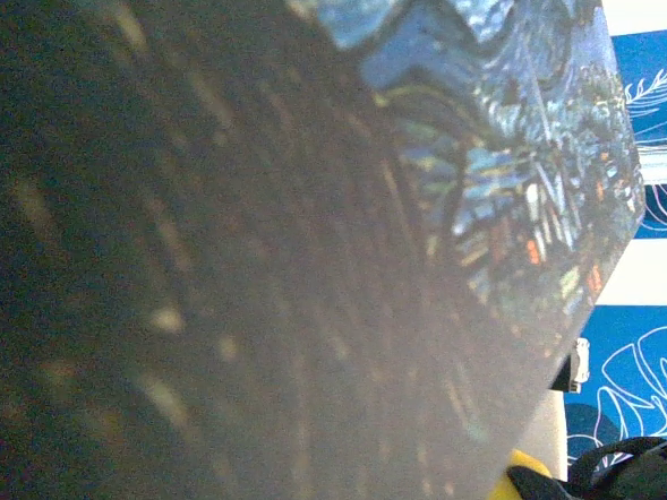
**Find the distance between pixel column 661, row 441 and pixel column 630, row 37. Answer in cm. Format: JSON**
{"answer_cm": 51}

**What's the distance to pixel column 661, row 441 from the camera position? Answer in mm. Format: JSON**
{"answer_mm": 224}

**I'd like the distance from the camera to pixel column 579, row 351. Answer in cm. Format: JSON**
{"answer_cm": 19}

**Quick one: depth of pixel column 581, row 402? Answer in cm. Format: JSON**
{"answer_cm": 65}

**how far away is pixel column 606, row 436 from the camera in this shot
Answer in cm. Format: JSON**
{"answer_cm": 62}

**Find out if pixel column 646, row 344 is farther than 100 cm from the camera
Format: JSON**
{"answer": false}

